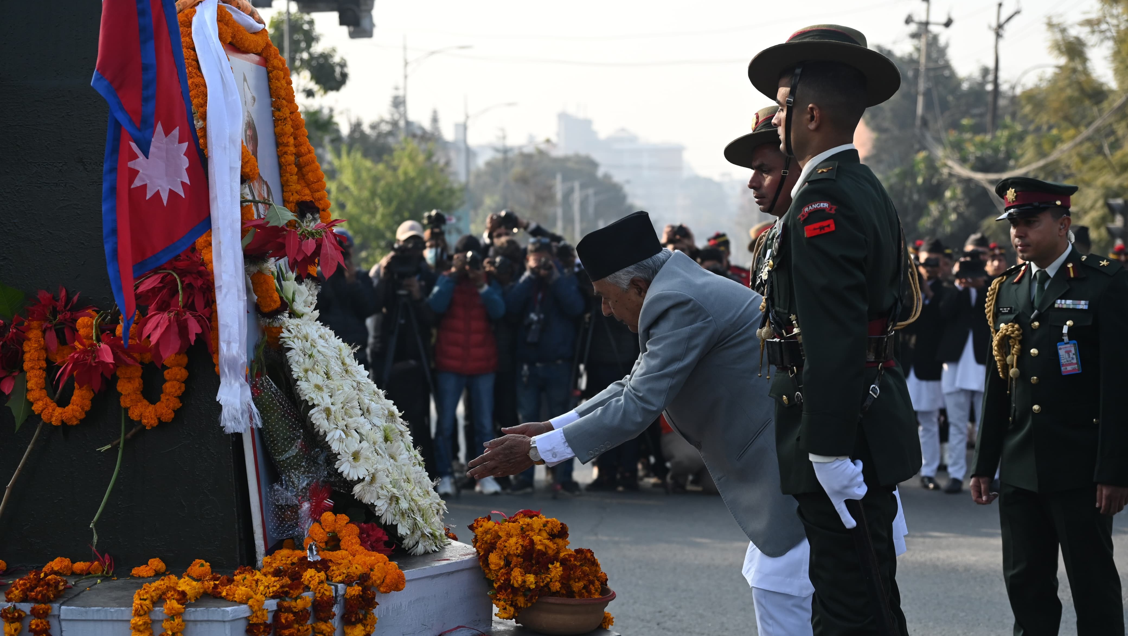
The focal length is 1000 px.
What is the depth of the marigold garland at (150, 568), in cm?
360.5
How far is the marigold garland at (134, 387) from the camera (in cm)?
363.7
